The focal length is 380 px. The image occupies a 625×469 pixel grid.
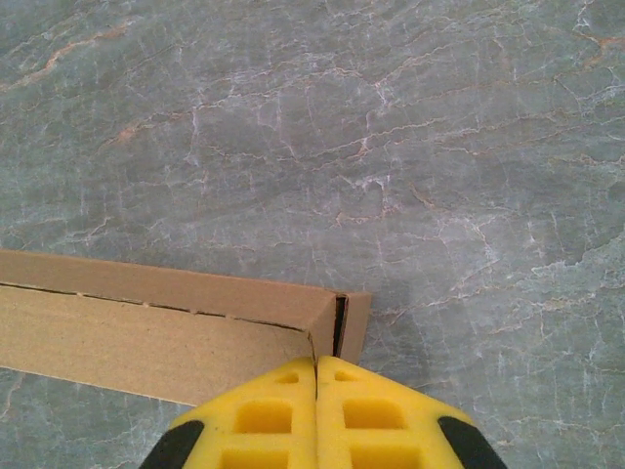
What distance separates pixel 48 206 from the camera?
12.44 inches

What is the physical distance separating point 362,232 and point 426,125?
88 millimetres

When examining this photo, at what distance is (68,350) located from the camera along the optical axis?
0.133 metres

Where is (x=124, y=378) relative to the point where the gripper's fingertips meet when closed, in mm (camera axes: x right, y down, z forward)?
(-65, 15, 34)

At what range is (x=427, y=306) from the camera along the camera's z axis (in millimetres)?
247

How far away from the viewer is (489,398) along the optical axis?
0.758ft

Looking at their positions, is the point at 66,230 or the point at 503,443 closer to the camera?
the point at 503,443

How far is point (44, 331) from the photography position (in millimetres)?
135

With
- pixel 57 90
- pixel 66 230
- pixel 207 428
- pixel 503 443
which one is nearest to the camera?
pixel 207 428

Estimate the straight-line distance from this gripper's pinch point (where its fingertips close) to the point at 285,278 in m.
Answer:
0.176

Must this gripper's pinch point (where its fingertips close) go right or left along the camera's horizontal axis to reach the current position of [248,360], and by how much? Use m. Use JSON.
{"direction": "left", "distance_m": 0.021}

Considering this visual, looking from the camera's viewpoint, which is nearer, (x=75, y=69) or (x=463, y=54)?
(x=463, y=54)

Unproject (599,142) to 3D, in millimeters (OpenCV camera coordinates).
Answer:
(183, -58, 245)

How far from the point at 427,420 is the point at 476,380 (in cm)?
20.0

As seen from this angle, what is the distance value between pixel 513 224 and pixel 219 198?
0.206m

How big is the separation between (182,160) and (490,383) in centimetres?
26.8

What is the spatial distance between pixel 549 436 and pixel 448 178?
0.167 metres

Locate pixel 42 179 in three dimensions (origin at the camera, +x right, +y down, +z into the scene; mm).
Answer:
(-233, -44, 322)

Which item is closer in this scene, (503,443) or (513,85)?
(503,443)

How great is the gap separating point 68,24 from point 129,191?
18.0cm

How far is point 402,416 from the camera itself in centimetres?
6.7

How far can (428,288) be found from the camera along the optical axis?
24.9cm

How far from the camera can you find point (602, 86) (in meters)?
0.251

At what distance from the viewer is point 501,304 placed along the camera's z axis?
23.9cm

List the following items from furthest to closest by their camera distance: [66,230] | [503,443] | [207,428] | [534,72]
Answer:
[66,230] → [534,72] → [503,443] → [207,428]

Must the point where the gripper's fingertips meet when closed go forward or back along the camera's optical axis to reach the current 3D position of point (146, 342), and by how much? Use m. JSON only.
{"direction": "forward", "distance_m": 0.031}

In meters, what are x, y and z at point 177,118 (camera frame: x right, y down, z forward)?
(-0.112, -0.091, 0.307)
